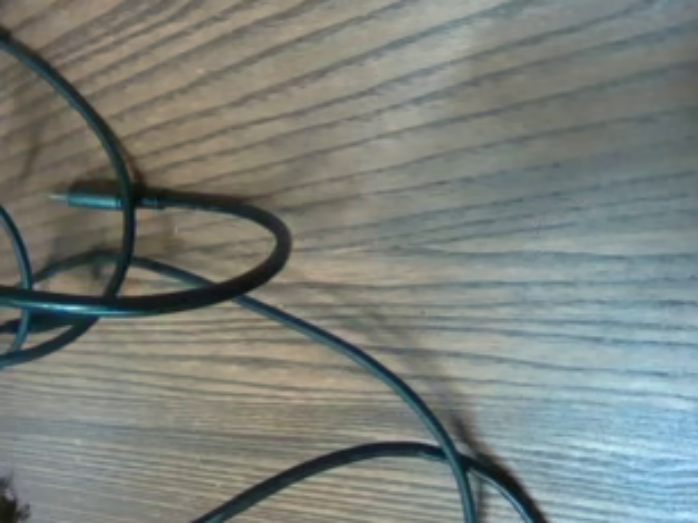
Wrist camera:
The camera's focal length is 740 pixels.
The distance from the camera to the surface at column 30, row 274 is 307 millimeters.
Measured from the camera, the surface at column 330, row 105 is 218 millimeters away.
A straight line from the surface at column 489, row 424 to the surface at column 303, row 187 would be 97 millimeters long.
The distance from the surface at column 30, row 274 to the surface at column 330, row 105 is 162 millimeters.
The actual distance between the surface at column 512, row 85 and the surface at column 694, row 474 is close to 126 millimeters.
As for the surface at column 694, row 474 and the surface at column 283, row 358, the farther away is the surface at column 283, row 358.
